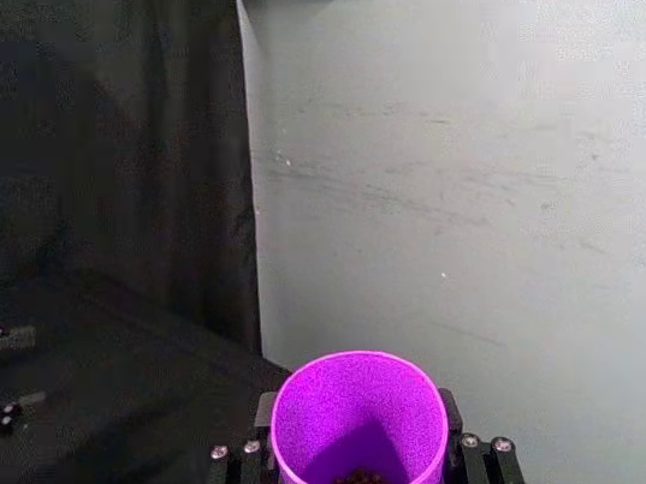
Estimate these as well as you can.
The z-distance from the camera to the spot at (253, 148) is 0.93 meters.
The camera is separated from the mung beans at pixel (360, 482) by 0.17 meters.
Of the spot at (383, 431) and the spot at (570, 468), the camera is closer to the spot at (383, 431).
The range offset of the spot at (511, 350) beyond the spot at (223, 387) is 0.16 meters.
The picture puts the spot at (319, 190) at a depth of 0.86 meters.
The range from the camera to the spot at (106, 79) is 0.81 meters.
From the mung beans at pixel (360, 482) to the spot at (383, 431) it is 0.02 meters.
